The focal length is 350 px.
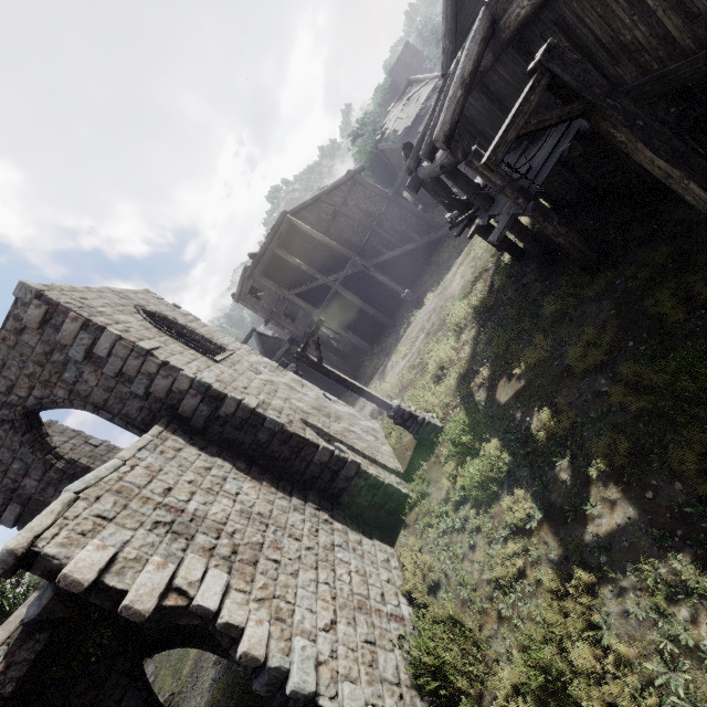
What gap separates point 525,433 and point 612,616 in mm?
3846

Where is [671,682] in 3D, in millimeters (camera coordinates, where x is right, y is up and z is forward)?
(3588, -3713, 3994)

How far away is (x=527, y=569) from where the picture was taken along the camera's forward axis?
6.31 m

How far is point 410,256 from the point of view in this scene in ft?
86.6

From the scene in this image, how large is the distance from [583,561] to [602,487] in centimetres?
121

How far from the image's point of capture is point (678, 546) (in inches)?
180

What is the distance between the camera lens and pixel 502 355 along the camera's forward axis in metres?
11.0

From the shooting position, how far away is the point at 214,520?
6.84 meters

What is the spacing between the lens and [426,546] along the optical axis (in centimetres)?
854

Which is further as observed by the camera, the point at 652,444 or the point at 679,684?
the point at 652,444

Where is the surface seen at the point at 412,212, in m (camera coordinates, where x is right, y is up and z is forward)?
(4.30, 10.25, 25.72)

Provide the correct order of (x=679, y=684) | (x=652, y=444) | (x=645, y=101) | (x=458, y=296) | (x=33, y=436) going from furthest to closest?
(x=458, y=296) > (x=33, y=436) > (x=645, y=101) > (x=652, y=444) > (x=679, y=684)

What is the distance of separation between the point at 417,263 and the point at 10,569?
84.1 feet

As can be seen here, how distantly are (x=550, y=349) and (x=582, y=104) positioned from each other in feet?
19.5

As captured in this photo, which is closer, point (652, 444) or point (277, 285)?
point (652, 444)

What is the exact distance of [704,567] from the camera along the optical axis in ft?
14.0

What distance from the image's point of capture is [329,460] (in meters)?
9.79

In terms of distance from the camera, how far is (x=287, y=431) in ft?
31.4

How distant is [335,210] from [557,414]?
22.4 metres

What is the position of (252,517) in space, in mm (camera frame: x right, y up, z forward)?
(-2151, -3491, 7523)

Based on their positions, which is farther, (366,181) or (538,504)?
(366,181)

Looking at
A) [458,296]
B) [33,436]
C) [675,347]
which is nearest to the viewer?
[675,347]

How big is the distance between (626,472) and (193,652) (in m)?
22.8
